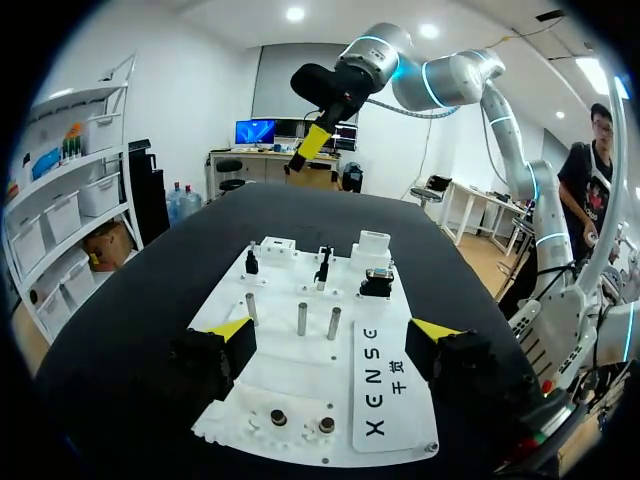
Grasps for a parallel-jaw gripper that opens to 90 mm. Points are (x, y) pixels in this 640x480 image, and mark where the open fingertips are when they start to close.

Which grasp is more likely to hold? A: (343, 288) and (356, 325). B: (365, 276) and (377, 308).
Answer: B

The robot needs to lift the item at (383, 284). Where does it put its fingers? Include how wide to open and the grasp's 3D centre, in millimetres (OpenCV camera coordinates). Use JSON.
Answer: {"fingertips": [[356, 280], [394, 304]], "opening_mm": 62, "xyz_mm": [56, 60, 256]}

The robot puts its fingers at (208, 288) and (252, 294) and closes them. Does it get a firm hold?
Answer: No

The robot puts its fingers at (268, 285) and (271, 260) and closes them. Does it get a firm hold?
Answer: No

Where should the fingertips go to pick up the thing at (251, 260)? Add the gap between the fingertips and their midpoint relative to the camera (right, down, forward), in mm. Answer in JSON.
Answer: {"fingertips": [[242, 269], [264, 275]], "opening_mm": 34, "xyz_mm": [-100, 37, 262]}

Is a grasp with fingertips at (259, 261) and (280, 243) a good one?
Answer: Yes

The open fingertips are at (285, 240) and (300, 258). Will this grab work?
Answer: No

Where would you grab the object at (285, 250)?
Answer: [[254, 252], [300, 253]]

